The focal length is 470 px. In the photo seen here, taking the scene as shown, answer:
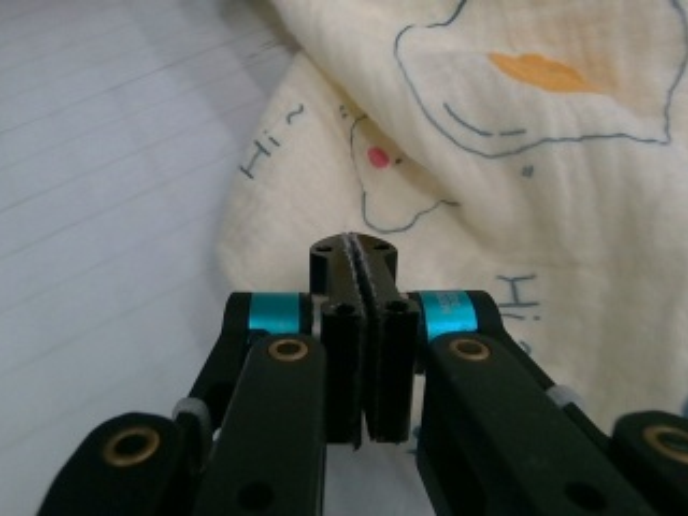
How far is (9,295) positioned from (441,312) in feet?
0.405

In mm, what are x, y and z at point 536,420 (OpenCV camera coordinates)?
(23, 19, 58)

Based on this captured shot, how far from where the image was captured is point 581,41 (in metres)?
0.174

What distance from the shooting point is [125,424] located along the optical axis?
0.180 ft

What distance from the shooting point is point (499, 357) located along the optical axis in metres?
0.070

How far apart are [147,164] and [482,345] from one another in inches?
5.06

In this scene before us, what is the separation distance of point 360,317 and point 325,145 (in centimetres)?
7.8

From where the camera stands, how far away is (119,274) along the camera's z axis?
0.433 ft

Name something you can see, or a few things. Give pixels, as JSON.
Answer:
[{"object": "cloth", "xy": [542, 162]}]

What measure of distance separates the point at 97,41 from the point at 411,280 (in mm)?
176

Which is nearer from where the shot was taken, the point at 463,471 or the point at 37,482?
the point at 463,471

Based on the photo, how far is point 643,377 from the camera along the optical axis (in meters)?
0.100

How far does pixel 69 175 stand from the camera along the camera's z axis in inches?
6.00

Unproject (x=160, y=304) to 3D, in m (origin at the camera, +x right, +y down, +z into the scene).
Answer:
(-0.052, 0.013, 0.127)

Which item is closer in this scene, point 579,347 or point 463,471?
point 463,471

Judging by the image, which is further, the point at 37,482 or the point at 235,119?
the point at 235,119

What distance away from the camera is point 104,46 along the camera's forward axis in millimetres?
191

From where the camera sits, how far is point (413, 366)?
79mm
